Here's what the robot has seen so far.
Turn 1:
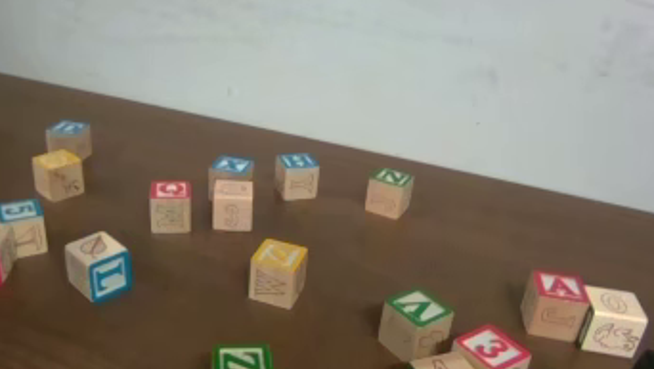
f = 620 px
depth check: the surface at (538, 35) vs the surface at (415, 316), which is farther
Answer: The surface at (538, 35)
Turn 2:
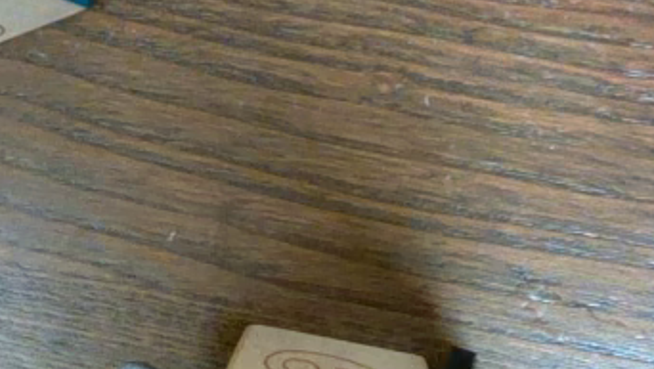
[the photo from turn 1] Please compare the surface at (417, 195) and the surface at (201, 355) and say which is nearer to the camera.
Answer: The surface at (201, 355)
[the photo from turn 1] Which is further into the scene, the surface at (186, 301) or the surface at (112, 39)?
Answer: The surface at (112, 39)
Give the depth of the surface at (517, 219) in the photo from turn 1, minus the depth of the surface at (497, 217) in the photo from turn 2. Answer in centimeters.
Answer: 45.8 cm
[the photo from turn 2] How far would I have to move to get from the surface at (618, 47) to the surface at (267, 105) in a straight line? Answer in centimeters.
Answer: Approx. 5.3 cm
